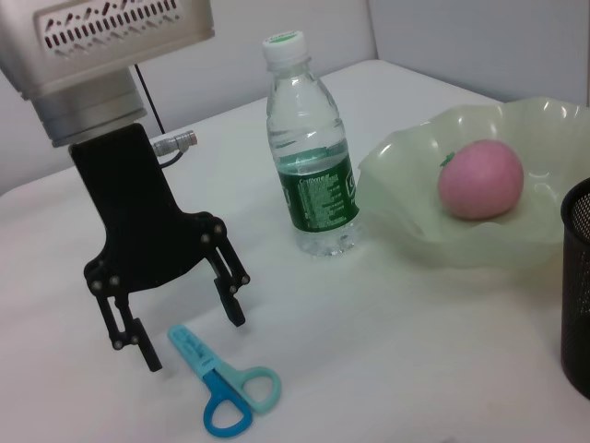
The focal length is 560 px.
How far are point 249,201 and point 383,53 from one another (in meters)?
0.411

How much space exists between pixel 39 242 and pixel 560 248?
0.523 metres

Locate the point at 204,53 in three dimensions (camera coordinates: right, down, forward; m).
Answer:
(-0.142, -0.248, 0.821)

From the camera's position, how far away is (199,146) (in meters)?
0.752

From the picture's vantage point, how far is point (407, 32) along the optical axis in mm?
782

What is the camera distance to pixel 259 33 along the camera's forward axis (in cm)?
83.1

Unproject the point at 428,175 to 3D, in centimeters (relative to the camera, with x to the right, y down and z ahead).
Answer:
(11.5, -4.3, 50.6)

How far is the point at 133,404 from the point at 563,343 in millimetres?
272

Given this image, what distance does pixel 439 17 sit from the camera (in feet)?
2.308

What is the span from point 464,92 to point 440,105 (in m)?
0.041

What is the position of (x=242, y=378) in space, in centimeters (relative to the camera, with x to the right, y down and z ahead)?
(-3.9, 10.3, 37.1)

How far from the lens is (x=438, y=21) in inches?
27.92

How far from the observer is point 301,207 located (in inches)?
17.41

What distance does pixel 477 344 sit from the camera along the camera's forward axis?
13.88 inches

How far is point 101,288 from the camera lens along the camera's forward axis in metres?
0.343

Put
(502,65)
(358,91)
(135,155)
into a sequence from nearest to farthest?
(135,155) → (502,65) → (358,91)

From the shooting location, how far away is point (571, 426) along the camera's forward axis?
29.2cm

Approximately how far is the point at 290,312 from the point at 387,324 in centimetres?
7.5

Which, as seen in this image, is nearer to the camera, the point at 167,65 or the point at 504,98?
the point at 504,98

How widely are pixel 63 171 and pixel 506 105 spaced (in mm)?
591

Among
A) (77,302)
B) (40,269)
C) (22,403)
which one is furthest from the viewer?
(40,269)

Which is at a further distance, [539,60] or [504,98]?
[504,98]

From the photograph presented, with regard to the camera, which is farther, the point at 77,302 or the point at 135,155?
the point at 77,302
